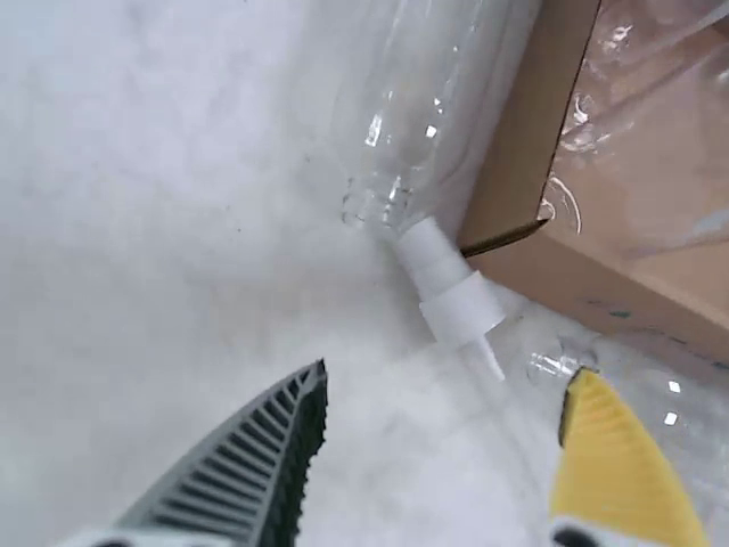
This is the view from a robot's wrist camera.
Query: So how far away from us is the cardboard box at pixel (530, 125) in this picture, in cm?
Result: 16.2 centimetres
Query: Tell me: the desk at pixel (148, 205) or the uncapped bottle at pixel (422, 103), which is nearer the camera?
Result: the desk
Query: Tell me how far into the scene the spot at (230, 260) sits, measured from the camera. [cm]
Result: 16.3 centimetres
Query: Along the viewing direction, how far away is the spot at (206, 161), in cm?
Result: 16.5 centimetres
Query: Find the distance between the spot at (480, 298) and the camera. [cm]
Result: 16.7 centimetres
